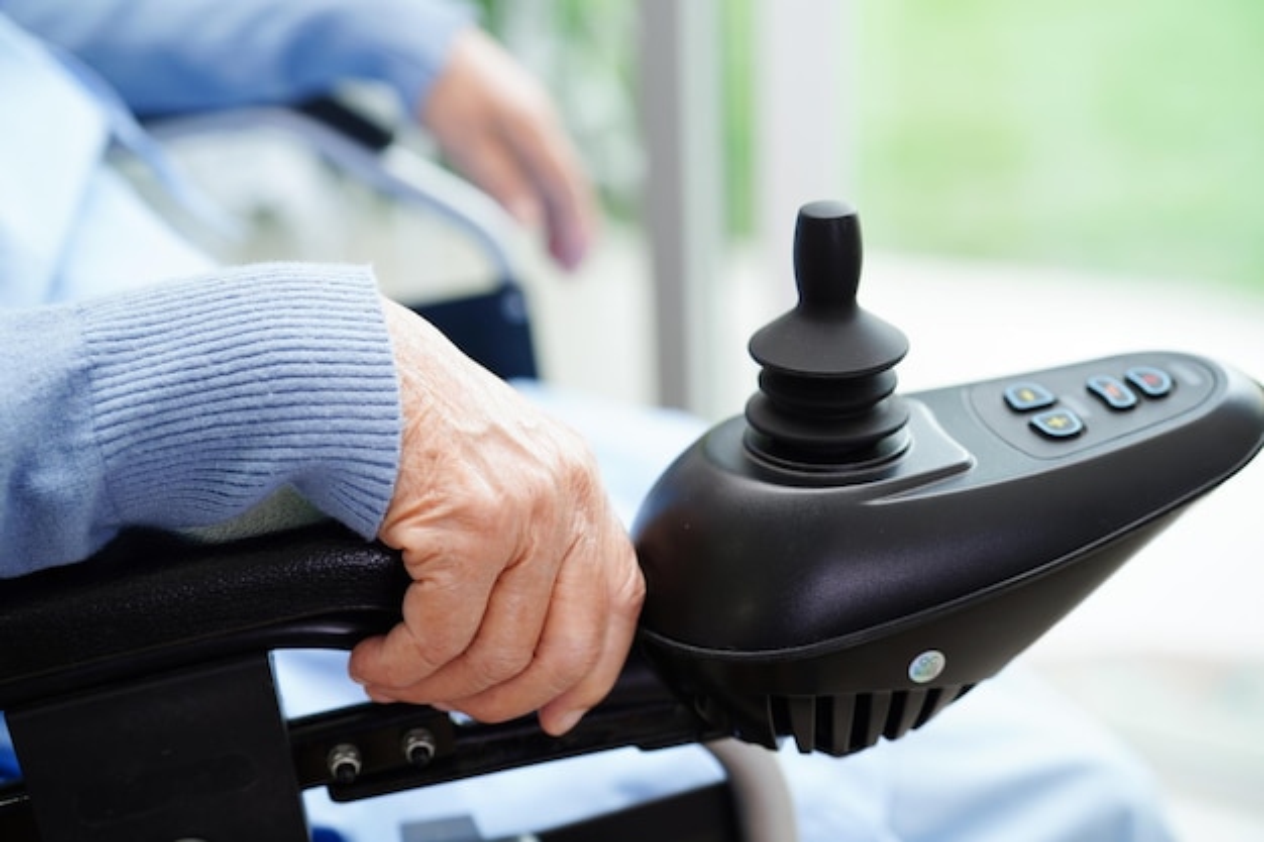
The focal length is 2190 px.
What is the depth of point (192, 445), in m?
0.56
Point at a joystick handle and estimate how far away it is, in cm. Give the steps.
Position in the image: (826, 360)
Edges: (824, 467), (828, 202)
Span in the image = sqrt((828 - 824)^2 + (467 - 202)^2) = 265 px
Physical span: about 7.1 cm
Distance = focal length * physical span / span in the image = 2190 * 7.1 / 265 = 58.7 cm
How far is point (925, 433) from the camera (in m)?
0.60
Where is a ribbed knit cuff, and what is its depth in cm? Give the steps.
Position in the image: (245, 394)
Edges: (95, 402), (394, 390)
Span in the image = sqrt((394 - 95)^2 + (402 - 390)^2) = 299 px
Physical span: about 7.7 cm
Distance = focal length * physical span / span in the image = 2190 * 7.7 / 299 = 56.4 cm
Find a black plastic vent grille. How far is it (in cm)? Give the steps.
Position in the image: (857, 717)
Edges: (772, 727), (968, 691)
Span in the image = sqrt((968 - 772)^2 + (727 - 691)^2) = 199 px
Physical span: about 5.5 cm
Distance = focal length * physical span / span in the image = 2190 * 5.5 / 199 = 60.5 cm
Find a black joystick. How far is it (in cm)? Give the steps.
Position in the image: (905, 511)
Edges: (645, 620), (1256, 384)
Span in the image = sqrt((1256 - 645)^2 + (620 - 384)^2) = 655 px
Physical span: about 17.6 cm
Distance = focal length * physical span / span in the image = 2190 * 17.6 / 655 = 58.8 cm
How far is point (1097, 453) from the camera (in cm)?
59.1
